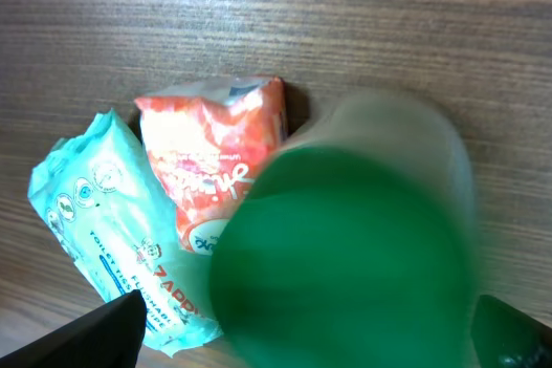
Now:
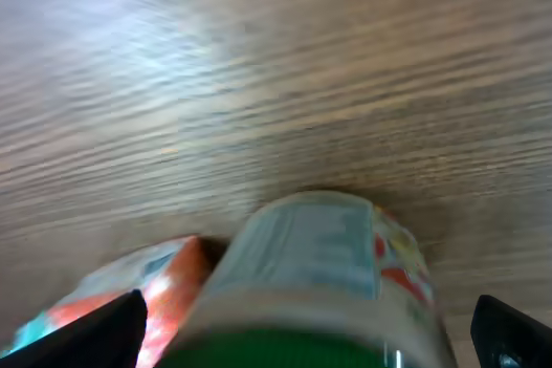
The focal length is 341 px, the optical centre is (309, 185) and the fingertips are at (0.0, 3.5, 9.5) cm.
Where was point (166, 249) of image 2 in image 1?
[248, 81]
